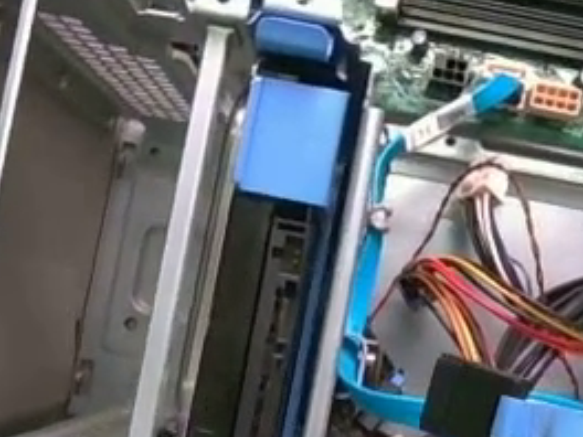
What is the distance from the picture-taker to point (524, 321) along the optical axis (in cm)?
27.7

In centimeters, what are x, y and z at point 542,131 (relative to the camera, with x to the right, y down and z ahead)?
(9.8, -3.4, 34.0)

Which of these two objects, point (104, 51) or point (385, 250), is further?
point (385, 250)

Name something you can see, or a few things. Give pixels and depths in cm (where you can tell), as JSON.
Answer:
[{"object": "disk", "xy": [274, 279], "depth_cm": 20.3}, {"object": "loose blue data cable", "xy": [537, 418]}]

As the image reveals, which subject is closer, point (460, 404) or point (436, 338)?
point (460, 404)

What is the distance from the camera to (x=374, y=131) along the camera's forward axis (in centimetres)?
21.2

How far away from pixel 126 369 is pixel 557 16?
21.9 centimetres

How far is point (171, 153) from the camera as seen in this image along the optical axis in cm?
36.3

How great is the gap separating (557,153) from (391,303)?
89 mm

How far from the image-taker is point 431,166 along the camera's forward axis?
13.86 inches

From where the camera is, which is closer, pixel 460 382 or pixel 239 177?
pixel 460 382

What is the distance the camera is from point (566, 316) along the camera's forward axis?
288 millimetres

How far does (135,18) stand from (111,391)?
6.92 inches

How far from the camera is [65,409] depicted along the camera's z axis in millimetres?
337

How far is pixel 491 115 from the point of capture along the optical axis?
1.117ft

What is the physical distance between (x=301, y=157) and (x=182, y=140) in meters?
0.166

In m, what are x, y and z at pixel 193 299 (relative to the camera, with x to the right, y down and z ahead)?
(-0.023, 0.019, 0.209)

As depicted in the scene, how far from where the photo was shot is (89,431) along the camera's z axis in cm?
27.9
